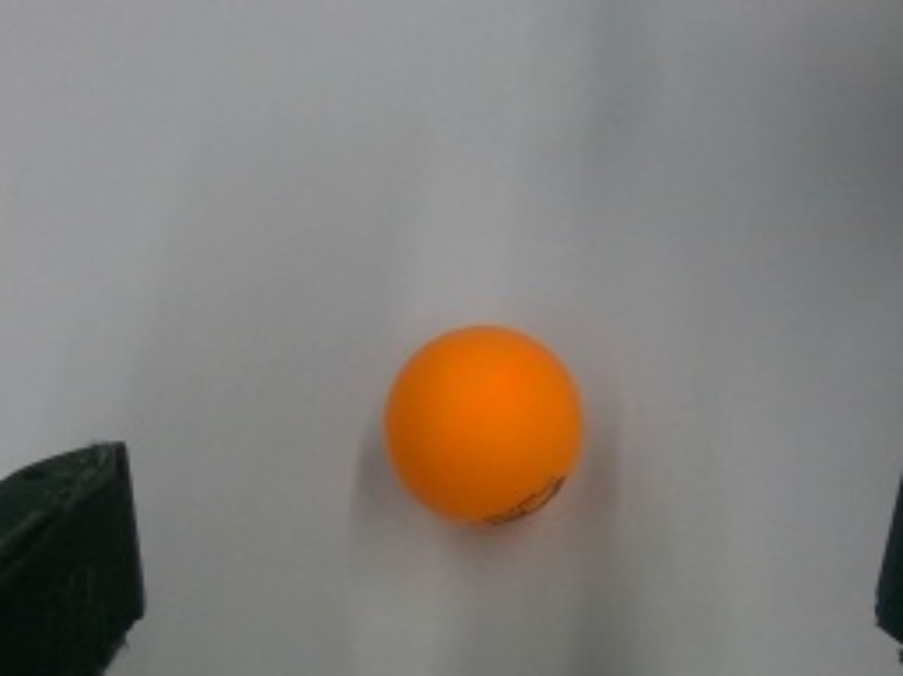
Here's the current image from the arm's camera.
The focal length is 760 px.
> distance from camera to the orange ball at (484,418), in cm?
13.4
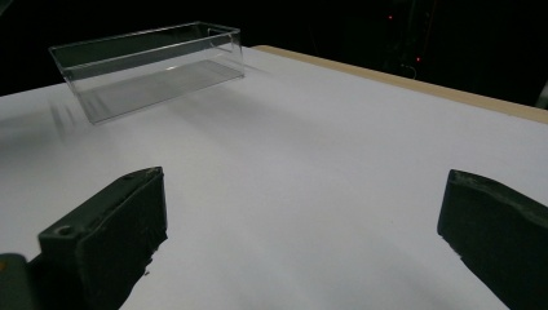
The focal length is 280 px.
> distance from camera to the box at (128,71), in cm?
36.5
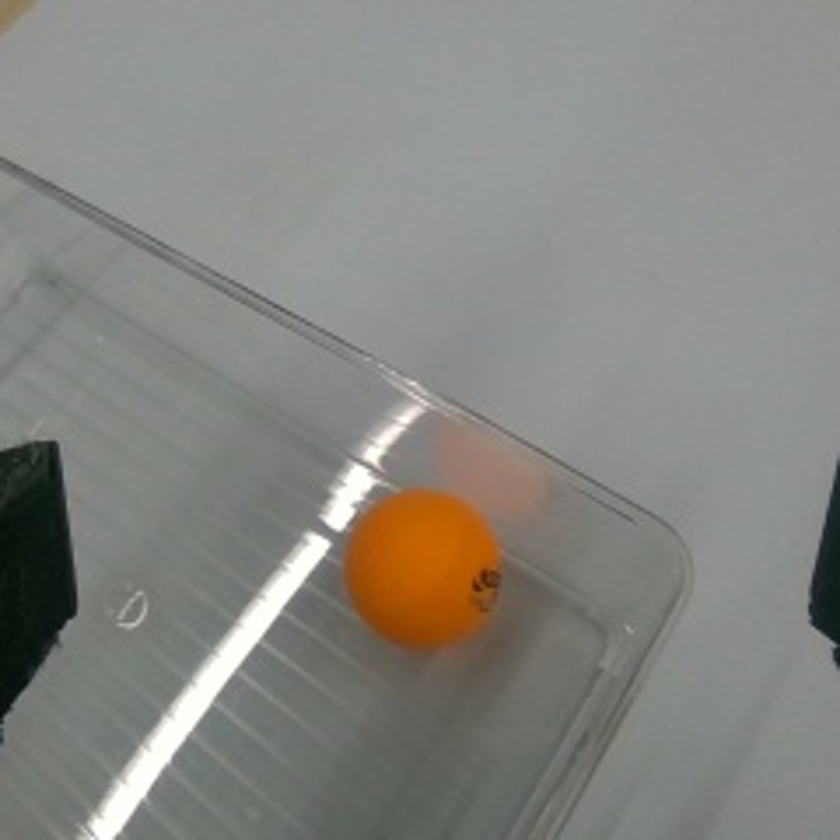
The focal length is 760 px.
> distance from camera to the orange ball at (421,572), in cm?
17.7
